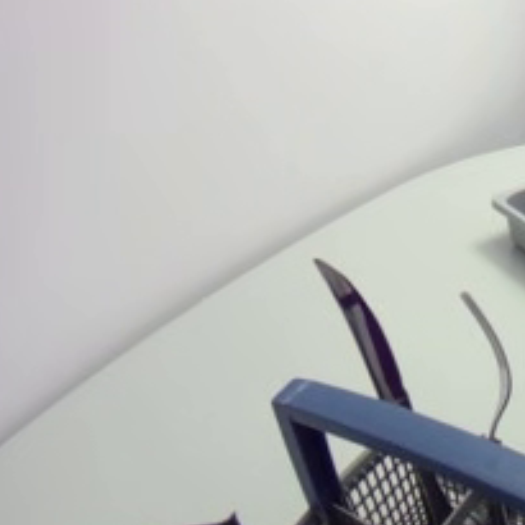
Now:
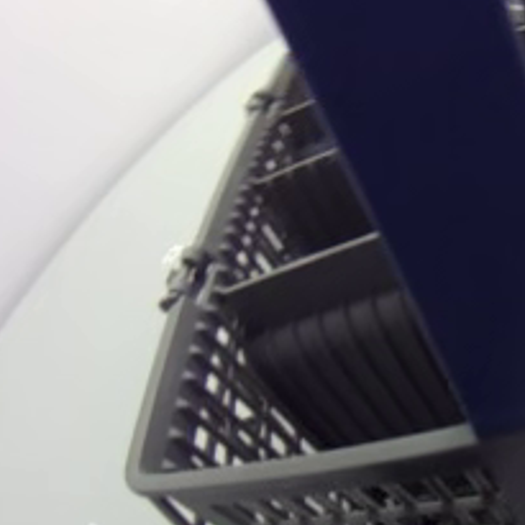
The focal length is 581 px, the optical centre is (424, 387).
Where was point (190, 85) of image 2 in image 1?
[374, 177]
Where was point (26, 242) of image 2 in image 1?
[183, 276]
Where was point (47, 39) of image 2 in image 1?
[261, 94]
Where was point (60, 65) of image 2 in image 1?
[265, 124]
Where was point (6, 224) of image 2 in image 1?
[171, 255]
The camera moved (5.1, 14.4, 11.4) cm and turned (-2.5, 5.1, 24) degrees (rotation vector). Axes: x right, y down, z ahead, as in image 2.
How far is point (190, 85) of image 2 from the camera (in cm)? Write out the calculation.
In image 1: (374, 177)
Lens distortion: too large to triangulate
Depth ≈ 68.3 cm
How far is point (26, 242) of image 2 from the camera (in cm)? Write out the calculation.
In image 1: (183, 276)
Lens distortion: too large to triangulate
Depth ≈ 53.0 cm
